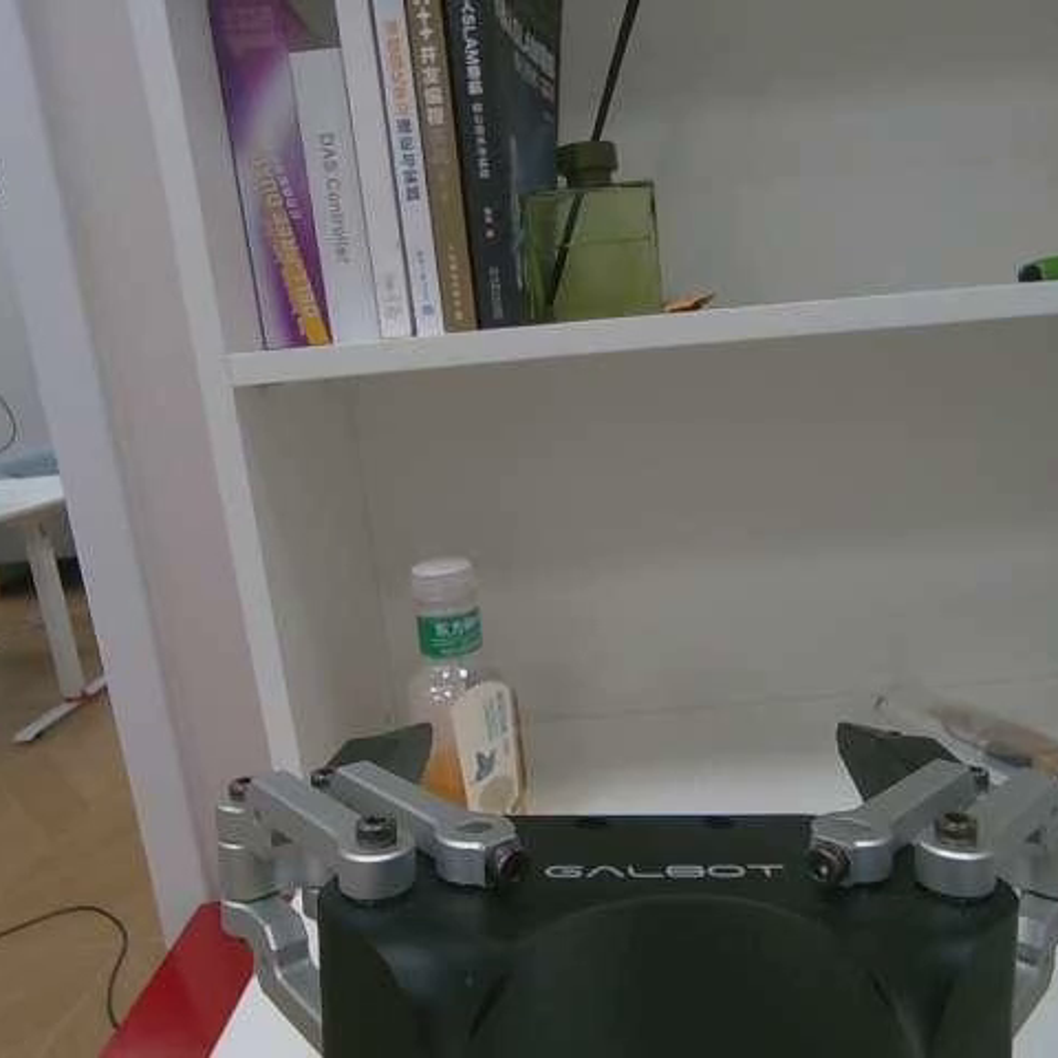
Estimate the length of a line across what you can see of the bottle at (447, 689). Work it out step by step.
Actual size: about 5.8 cm
Edges: (408, 697), (494, 680)
Apparent size = sqrt((494 - 408)^2 + (697 - 680)^2) = 88 px
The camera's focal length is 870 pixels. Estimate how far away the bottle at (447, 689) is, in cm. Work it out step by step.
Distance from the camera = focal length * actual size / apparent size = 870 * 5.8 / 88 = 57.3 cm
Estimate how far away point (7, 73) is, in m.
0.669
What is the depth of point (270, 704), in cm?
53.0
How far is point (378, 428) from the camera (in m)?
0.733
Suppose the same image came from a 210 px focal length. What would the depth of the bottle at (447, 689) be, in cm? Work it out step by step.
Distance from the camera = focal length * actual size / apparent size = 210 * 5.8 / 88 = 13.8 cm
